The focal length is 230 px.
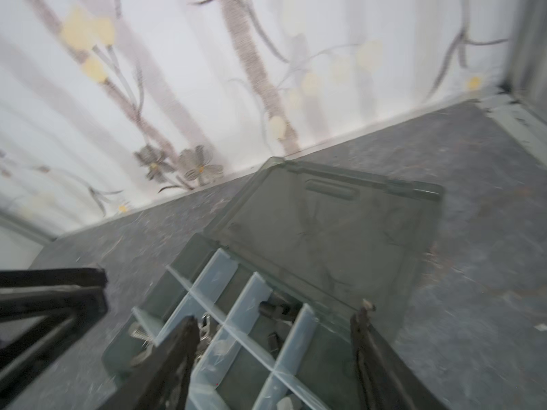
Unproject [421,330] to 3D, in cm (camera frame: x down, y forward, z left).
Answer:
(11.7, 24.0, -14.8)

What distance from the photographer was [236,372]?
0.281 meters

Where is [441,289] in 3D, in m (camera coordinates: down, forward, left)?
(0.083, 0.253, -0.177)

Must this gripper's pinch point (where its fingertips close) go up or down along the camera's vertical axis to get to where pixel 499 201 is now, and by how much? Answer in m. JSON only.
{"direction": "up", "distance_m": 0.053}

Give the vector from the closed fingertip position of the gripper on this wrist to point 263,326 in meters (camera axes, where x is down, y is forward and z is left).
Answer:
(0.096, 0.204, 0.010)

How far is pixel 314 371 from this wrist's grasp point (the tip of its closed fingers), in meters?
0.201

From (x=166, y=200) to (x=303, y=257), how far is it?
402 mm

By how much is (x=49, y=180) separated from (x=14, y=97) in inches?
8.12

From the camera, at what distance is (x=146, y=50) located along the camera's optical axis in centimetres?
36.6

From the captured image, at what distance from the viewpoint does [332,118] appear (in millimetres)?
428

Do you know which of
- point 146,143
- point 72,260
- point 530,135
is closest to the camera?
point 530,135

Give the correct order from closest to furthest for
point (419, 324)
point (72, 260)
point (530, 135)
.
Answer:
1. point (419, 324)
2. point (530, 135)
3. point (72, 260)

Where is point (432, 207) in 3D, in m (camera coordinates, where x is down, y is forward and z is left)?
(0.002, 0.305, -0.204)

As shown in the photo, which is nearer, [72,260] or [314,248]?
[314,248]

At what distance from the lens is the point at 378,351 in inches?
3.09

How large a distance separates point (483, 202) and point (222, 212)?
14.63 inches

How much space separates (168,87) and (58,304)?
0.390 m

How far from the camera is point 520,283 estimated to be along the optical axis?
0.233 meters

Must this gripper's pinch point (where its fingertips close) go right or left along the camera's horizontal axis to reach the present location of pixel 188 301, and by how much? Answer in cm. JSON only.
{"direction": "left", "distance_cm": 11.0}

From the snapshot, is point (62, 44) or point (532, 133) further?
point (62, 44)

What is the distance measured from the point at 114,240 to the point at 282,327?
48.8 centimetres

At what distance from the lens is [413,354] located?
23.2 centimetres

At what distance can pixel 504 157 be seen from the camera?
31.1 cm

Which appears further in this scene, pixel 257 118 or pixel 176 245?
pixel 176 245

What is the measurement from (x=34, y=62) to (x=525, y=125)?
0.776 m

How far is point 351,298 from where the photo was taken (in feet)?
0.921

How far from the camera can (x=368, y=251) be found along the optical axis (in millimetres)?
304
